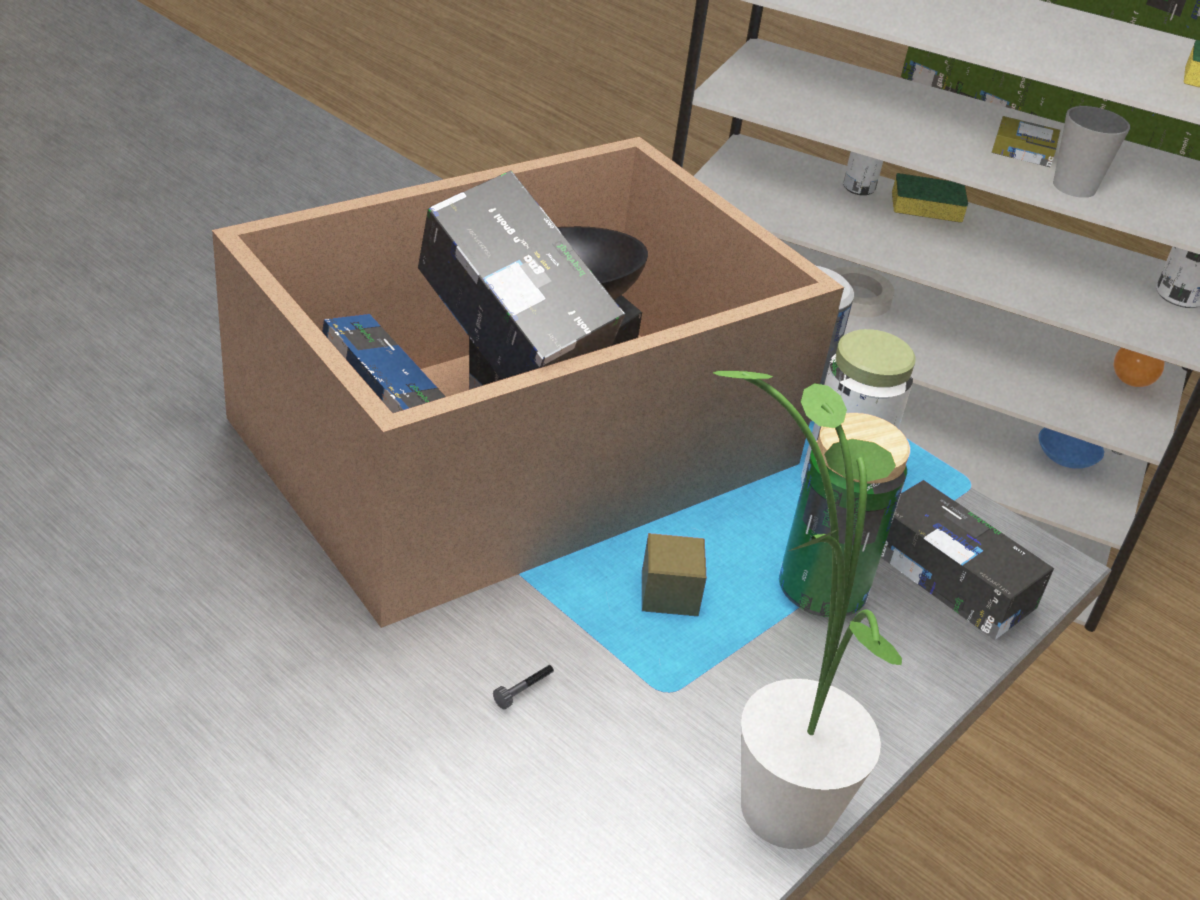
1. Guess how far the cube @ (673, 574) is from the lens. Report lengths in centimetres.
Roughly 96.0cm
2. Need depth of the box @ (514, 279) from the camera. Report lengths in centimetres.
Roughly 92.1cm
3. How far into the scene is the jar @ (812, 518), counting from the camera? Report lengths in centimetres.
Roughly 95.1cm
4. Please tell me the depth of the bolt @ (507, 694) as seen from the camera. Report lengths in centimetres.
Roughly 89.6cm
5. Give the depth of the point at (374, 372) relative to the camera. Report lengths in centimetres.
Roughly 99.8cm
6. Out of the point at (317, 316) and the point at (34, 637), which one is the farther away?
The point at (317, 316)
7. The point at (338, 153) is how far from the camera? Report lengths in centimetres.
Roughly 146.3cm
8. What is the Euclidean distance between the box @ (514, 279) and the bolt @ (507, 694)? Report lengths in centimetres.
Roughly 27.1cm
